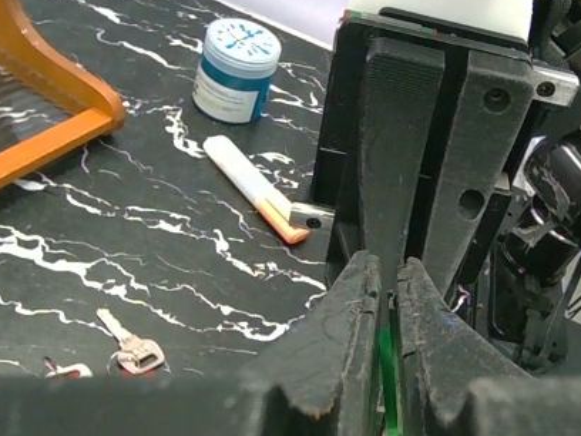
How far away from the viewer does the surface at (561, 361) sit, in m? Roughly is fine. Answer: 0.48 m.
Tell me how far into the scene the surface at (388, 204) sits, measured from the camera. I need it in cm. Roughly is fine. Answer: 18 cm.
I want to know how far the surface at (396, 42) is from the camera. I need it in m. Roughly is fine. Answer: 0.17 m.
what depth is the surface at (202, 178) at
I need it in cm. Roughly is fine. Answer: 51 cm.
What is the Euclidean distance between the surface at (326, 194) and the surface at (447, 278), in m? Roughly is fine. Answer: 0.07 m.
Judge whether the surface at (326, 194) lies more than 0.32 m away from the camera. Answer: No.
